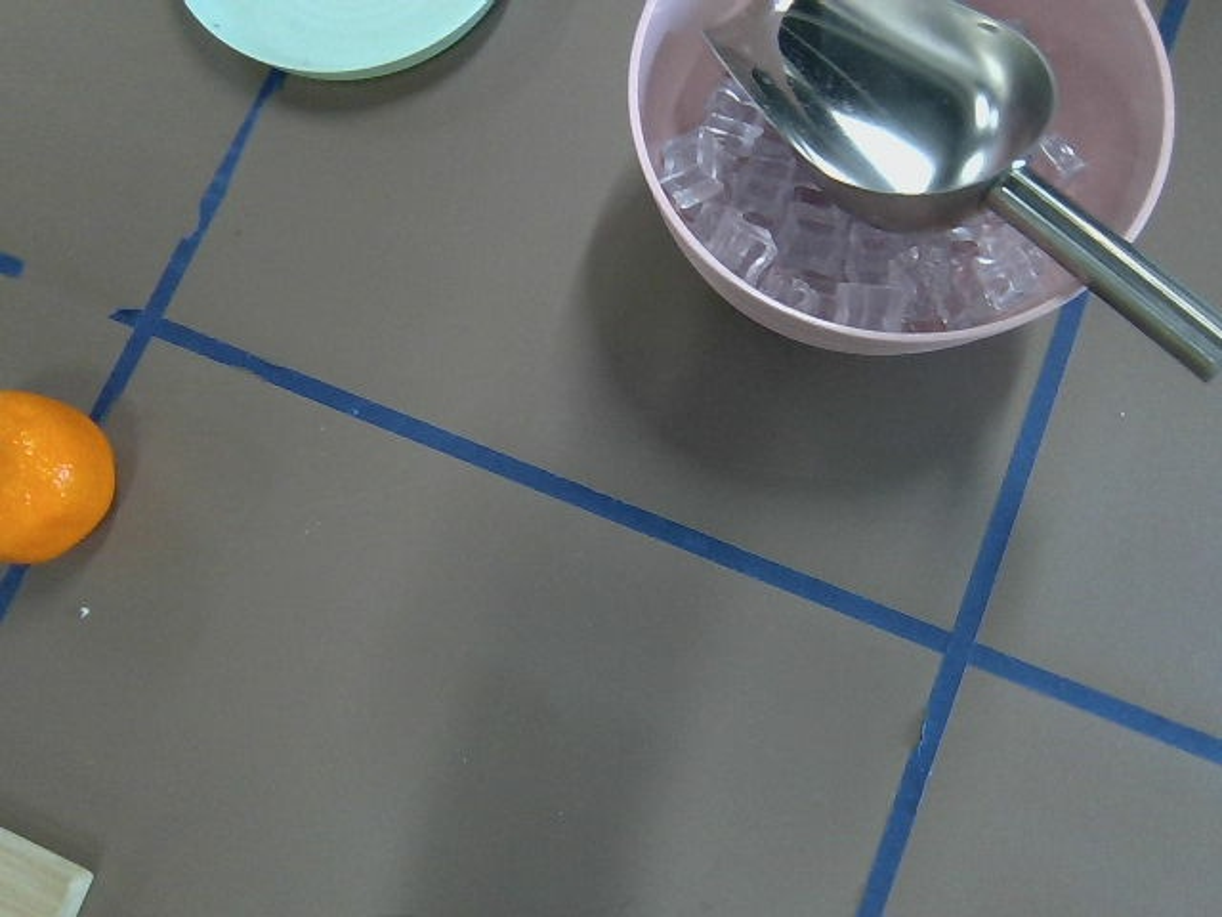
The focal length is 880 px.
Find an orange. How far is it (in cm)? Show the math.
Position in the image: (58, 459)
Edge pixels: (57, 402), (57, 556)
Size in pixels = 556 − 402 = 154 px
True size ≈ 6.7 cm
Depth = focal length × true size ÷ size in pixels = 880 × 6.7 ÷ 154 = 38.3 cm
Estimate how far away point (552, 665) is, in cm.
38.2
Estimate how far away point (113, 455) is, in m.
0.41
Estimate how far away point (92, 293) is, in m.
0.42
